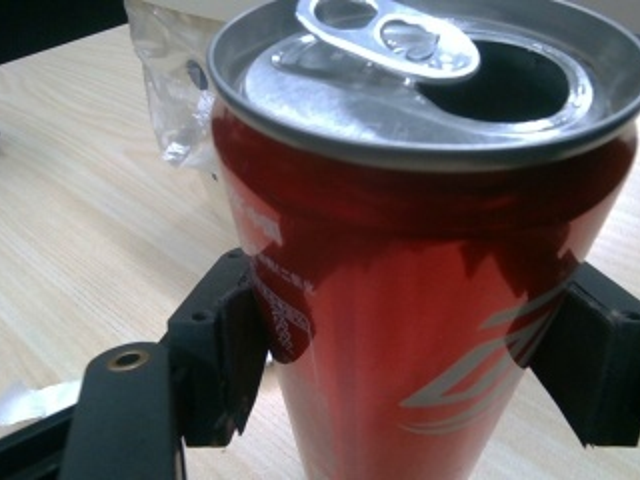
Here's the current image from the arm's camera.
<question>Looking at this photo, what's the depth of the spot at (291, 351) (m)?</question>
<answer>0.075 meters</answer>
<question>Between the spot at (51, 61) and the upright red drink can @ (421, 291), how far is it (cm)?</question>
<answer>58.6 centimeters</answer>
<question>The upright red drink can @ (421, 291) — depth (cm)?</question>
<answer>5.4 centimeters</answer>
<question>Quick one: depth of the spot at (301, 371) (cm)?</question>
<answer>7.7 centimeters</answer>
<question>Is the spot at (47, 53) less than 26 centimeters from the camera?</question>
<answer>nope</answer>
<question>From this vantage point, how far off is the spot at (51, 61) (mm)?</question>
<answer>505 millimeters</answer>
